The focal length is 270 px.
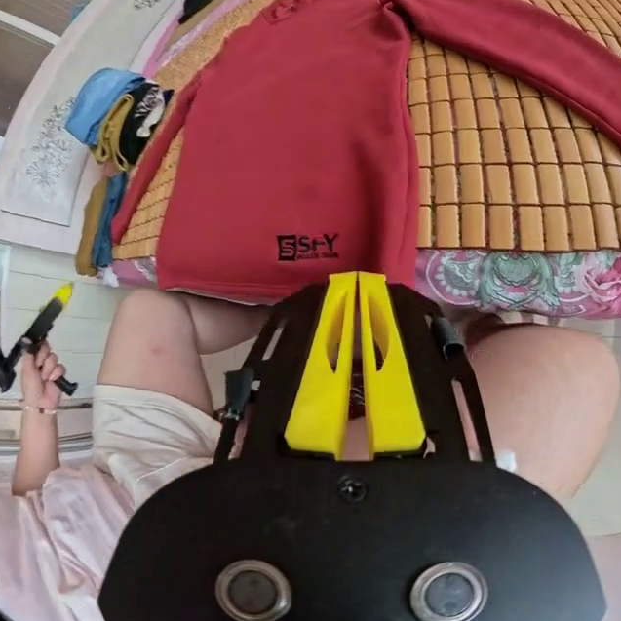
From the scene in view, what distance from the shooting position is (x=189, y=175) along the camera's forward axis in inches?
17.58

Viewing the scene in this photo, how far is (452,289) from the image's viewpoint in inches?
9.71

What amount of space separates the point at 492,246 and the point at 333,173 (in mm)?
187

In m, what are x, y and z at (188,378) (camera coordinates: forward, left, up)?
(0.469, 0.220, -0.124)

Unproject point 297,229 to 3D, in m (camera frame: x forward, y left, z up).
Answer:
(0.307, 0.016, 0.092)

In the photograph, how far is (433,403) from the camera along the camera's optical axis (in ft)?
0.213

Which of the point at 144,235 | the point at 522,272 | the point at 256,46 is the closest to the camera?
the point at 522,272

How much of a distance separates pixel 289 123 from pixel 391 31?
0.651 ft

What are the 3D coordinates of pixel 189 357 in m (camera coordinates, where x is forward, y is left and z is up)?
(0.504, 0.232, -0.092)

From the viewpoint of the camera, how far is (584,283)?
16.7cm

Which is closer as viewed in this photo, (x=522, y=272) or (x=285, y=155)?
(x=522, y=272)

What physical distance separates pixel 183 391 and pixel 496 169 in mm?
537

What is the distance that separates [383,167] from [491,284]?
0.159 meters

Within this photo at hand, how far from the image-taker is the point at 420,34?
21.9cm

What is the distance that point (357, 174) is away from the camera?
0.263 metres

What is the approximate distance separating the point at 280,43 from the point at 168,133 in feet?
1.166

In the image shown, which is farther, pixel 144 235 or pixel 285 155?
pixel 144 235

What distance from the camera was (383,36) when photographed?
24.2 centimetres

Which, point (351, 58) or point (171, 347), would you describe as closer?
point (351, 58)

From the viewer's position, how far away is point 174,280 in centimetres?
49.1

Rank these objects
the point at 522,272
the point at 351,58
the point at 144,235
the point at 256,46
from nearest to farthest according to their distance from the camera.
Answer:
1. the point at 522,272
2. the point at 351,58
3. the point at 256,46
4. the point at 144,235

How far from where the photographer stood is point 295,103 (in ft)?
1.054

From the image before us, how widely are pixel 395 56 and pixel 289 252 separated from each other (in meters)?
0.287
